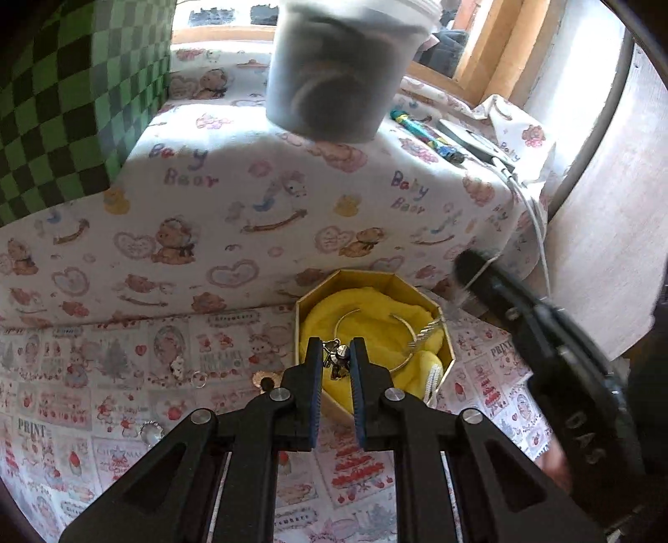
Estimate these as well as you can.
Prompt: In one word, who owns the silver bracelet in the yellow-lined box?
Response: Unknown

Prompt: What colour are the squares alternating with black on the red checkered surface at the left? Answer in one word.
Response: Green

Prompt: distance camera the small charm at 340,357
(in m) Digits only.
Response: 0.127

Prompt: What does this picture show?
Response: A black two-fingered gripper is at a small box lined with yellow cloth that holds jewelry, on fabric with cartoon prints near a window.

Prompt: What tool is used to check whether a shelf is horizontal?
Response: A spirit level

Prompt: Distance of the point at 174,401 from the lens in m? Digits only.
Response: 0.147

